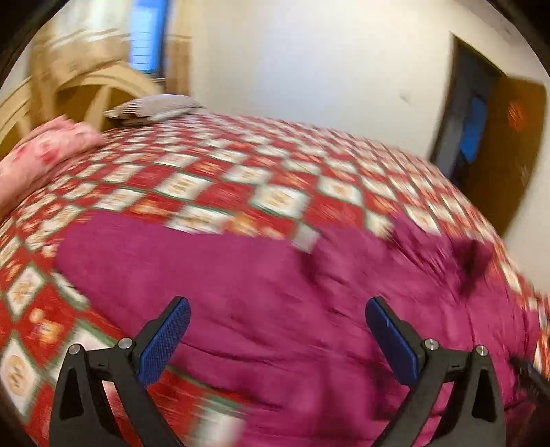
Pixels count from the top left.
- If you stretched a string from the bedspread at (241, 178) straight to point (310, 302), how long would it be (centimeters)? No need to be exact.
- My estimate is 31 cm.
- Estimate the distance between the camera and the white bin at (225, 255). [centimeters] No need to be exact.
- I don't see any white bin in this image.
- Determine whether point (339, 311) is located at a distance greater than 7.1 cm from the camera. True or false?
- true
